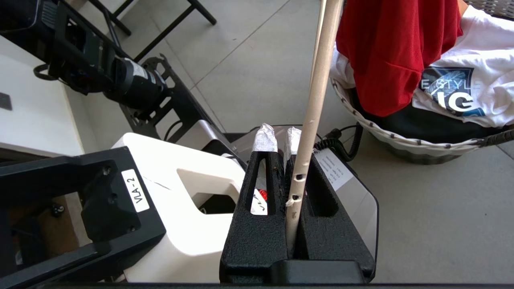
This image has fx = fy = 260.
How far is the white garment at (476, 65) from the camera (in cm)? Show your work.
True span ≈ 19.0 cm
Opposite edges: (460, 119), (491, 17)
Span in the image = √((491 − 460)² + (119 − 17)²) = 107 px
Depth = focal length × true span / span in the image = 260 × 19.0 / 107 = 46.2 cm
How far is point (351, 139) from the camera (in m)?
0.84
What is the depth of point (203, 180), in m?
0.34
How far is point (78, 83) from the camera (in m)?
0.43
